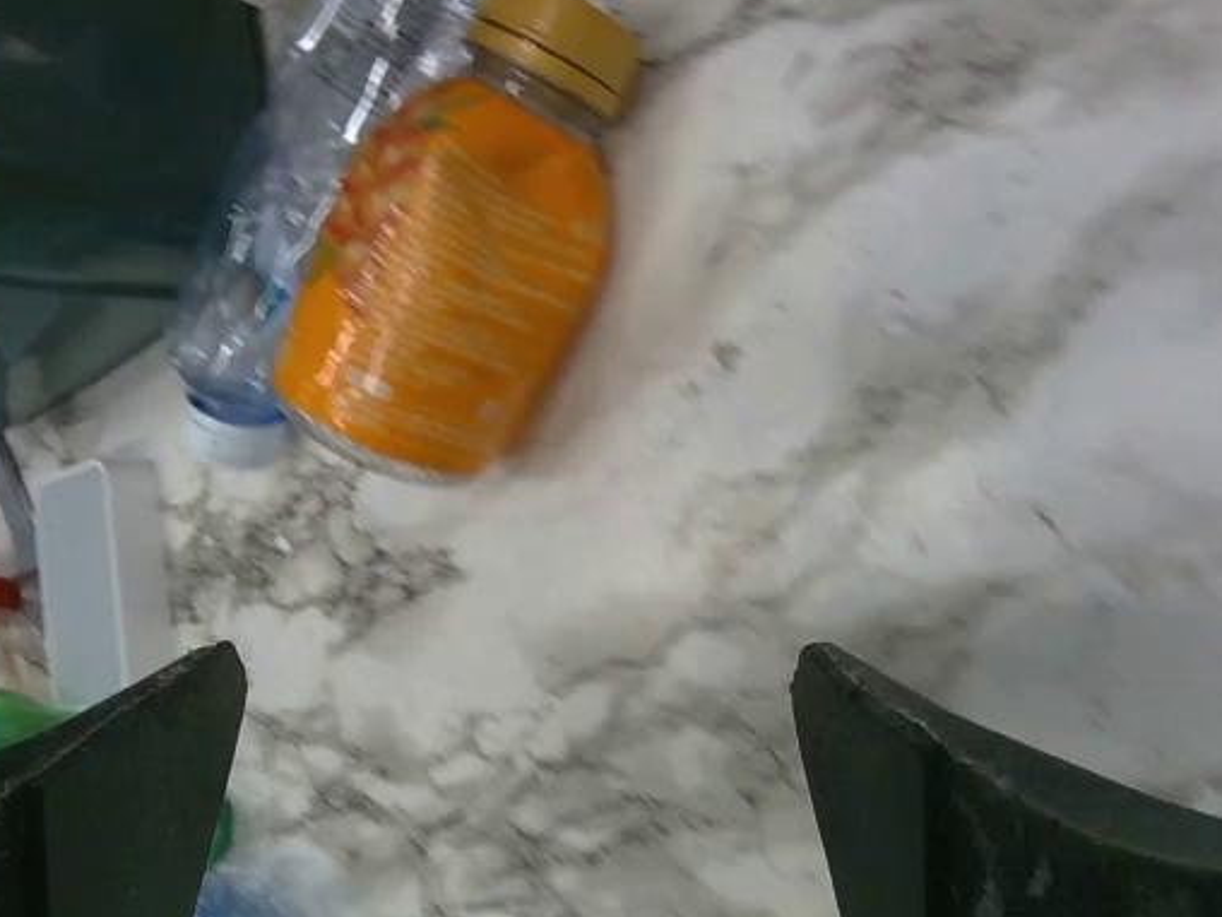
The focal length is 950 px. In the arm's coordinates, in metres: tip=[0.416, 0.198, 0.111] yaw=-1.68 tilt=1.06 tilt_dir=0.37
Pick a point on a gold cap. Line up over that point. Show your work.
Gold cap: at (535, 22)
Where the gripper would land: (784, 631)
Error right in the picture ≈ -0.032 m
Error up in the picture ≈ 0.136 m
Picture right, in the arm's axes = (cos(yaw), sin(yaw)) = (cos(-1.68), sin(-1.68)) = (-0.109, -0.994)
Picture up, in the arm's axes = (-sin(yaw), cos(yaw)) = (0.994, -0.109)
Move = error right × picture right + error up × picture up = -0.032 × (-0.109, -0.994) + 0.136 × (0.994, -0.109) = (0.139, 0.017) m
New position = tip + move = (0.416, 0.198) + (0.139, 0.017) = (0.555, 0.215) m
Distance to move = √(0.139² + 0.017²) = 0.140 m
Lined up before moving (within 0.02 m)? 0.140 ≥ 0.02, so no
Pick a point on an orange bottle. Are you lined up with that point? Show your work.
Orange bottle: at (460, 256)
Where the gripper would land: (784, 631)
Error right in the picture ≈ -0.051 m
Error up in the picture ≈ 0.087 m
Picture right, in the arm's axes = (cos(yaw), sin(yaw)) = (cos(-1.68), sin(-1.68)) = (-0.109, -0.994)
Picture up, in the arm's axes = (-sin(yaw), cos(yaw)) = (0.994, -0.109)
Move = error right × picture right + error up × picture up = -0.051 × (-0.109, -0.994) + 0.087 × (0.994, -0.109) = (0.092, 0.041) m
New position = tip + move = (0.416, 0.198) + (0.092, 0.041) = (0.508, 0.239) m
Distance to move = √(0.092² + 0.041²) = 0.101 m
Lined up (within 0.02 m)? 0.101 ≥ 0.02, so no
